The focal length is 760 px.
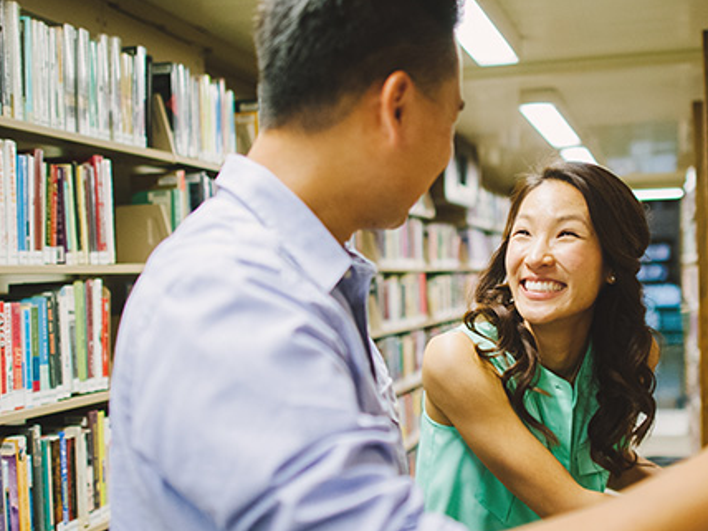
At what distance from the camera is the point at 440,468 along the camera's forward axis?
149 centimetres

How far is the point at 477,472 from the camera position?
1.48m

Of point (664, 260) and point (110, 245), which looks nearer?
point (110, 245)

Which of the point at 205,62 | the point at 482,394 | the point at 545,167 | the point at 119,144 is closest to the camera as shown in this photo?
the point at 482,394

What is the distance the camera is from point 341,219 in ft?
2.95

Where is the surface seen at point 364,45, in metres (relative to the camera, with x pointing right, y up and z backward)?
(0.01, 0.23, -0.81)

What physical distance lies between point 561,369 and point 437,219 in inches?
196

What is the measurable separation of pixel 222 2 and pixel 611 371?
227 centimetres

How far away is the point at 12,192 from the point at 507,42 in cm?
208

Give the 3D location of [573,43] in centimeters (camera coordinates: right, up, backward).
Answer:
(110, 111, -375)

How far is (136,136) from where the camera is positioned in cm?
270

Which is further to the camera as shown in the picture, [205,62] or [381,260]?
[381,260]

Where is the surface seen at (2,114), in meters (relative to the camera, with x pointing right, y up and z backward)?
(-0.93, 0.40, -2.18)

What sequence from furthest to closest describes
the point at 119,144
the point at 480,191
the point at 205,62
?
1. the point at 480,191
2. the point at 205,62
3. the point at 119,144

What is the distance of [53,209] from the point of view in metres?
2.38

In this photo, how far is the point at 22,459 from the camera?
2.20 meters

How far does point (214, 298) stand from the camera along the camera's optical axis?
71 centimetres

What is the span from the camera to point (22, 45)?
227 centimetres

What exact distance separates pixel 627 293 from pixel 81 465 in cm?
170

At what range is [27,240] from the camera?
2.27 metres

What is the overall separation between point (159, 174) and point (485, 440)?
76.5 inches

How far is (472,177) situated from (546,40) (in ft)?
9.29

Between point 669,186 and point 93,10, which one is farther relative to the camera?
point 669,186
